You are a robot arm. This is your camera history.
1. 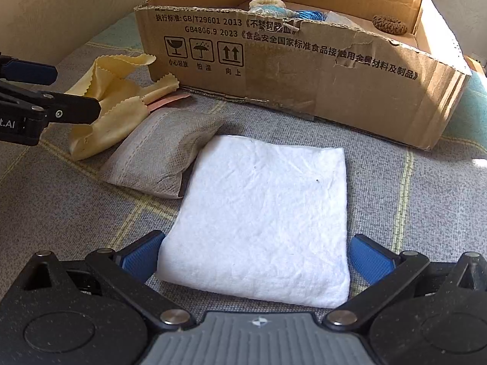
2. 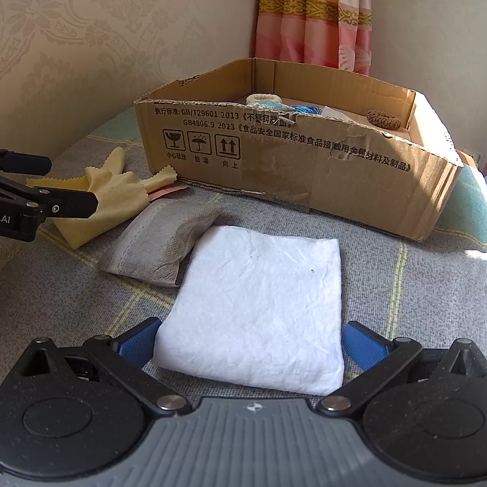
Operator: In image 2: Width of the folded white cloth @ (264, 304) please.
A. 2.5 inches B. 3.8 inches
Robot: B. 3.8 inches
